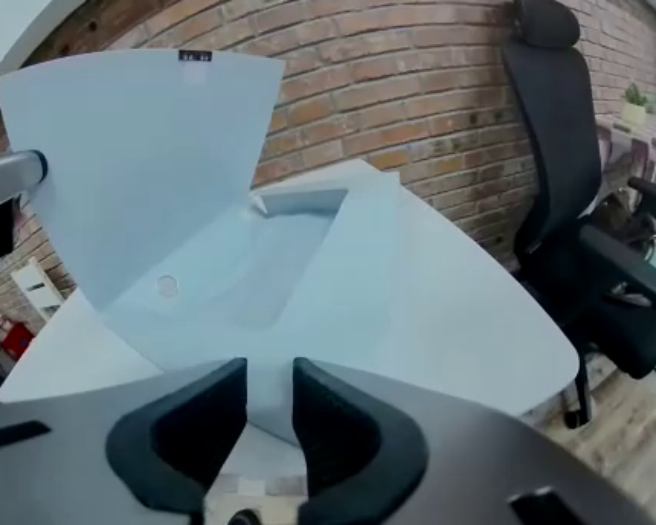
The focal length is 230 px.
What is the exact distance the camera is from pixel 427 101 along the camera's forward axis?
0.534 meters

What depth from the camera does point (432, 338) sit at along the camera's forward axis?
18.1cm

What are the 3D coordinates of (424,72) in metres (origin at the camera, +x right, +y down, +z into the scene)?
(0.275, -0.475, 0.488)

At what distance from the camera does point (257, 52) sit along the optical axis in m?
0.395

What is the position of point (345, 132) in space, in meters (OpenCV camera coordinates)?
(0.056, -0.330, 0.548)

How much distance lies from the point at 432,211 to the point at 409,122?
390mm

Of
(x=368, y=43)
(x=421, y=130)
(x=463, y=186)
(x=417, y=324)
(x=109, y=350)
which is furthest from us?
(x=463, y=186)

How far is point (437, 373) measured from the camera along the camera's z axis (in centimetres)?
15.9

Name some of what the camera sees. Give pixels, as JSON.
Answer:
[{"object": "raised cover", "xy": [142, 156]}]

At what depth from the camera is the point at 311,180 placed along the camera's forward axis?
536mm

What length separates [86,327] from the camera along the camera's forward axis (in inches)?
10.35

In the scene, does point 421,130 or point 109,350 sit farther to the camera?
point 421,130

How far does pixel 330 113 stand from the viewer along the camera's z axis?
51.5 cm

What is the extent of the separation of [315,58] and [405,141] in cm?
31.3

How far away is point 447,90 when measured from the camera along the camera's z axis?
20.60 inches

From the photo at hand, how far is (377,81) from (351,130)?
140 mm

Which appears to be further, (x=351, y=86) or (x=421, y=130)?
(x=421, y=130)

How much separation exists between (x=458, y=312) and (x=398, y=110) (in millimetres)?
556
